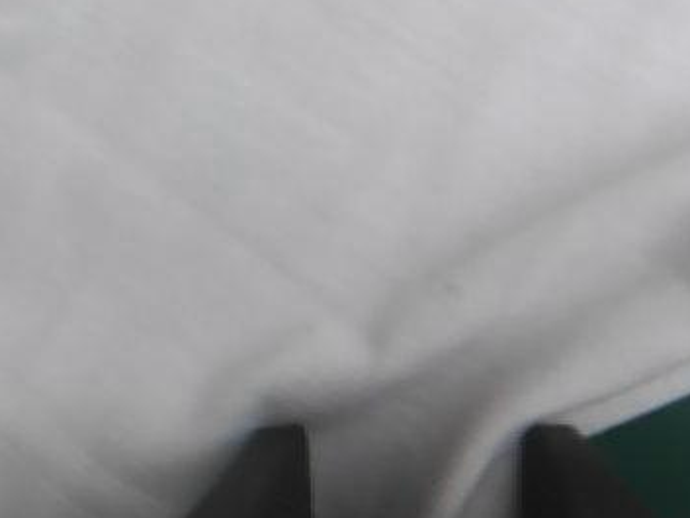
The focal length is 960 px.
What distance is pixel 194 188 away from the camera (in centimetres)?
11.8

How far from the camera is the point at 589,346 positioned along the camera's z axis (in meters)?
0.11

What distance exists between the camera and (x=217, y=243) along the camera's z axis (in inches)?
4.69

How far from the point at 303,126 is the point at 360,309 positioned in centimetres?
2.3

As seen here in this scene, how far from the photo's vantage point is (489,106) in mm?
111

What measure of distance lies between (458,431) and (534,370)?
1.2 centimetres

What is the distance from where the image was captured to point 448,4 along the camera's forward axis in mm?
110

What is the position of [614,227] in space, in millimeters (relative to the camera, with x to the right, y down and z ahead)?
(31, -4, 110)

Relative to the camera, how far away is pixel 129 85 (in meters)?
0.12

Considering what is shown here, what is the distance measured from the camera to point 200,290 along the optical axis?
12.0 cm

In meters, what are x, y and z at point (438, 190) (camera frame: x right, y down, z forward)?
(0.011, -0.008, 0.114)

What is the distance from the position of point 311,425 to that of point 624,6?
0.06 metres

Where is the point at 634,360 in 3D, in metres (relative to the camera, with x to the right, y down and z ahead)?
(0.033, 0.012, 0.109)

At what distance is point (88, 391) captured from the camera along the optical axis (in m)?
0.12

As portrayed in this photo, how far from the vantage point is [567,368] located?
0.11 meters
